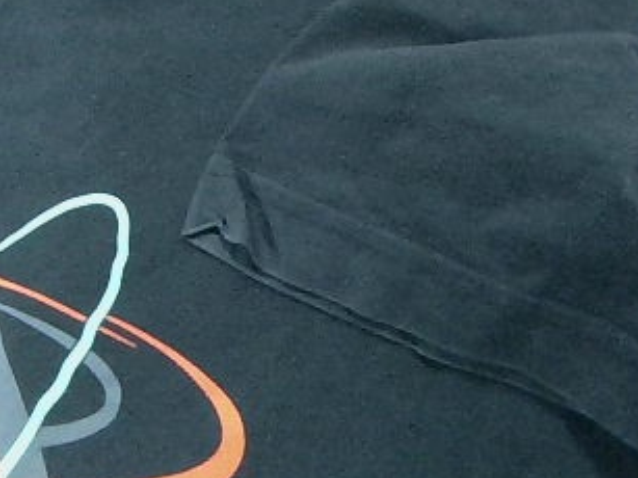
- nearest pick (pixel x=5, y=277, pixel x=524, y=267): pixel x=524, y=267
- range to pixel x=96, y=242: 29.4 cm
- Distance (pixel x=96, y=242, pixel x=5, y=277): 3.2 cm
- camera-to-pixel x=28, y=156 distance: 30.9 cm
- estimated 3D distance, pixel x=524, y=267 to pixel x=38, y=260: 15.2 cm
- nearest pick (pixel x=38, y=260, pixel x=622, y=65): pixel x=622, y=65
